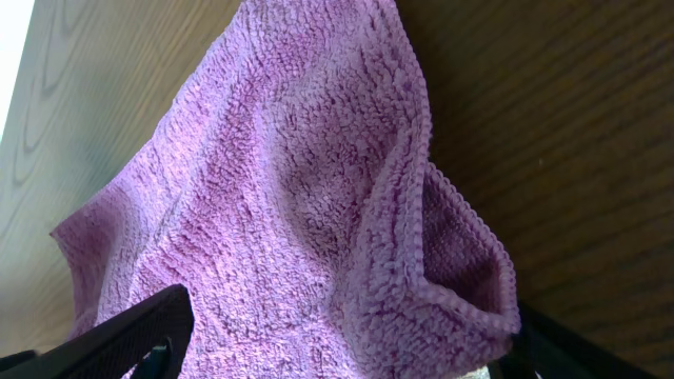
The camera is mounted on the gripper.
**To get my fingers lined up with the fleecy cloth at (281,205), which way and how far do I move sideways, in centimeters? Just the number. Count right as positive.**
-2.0

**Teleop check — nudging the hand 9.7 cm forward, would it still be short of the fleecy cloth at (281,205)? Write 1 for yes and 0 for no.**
0

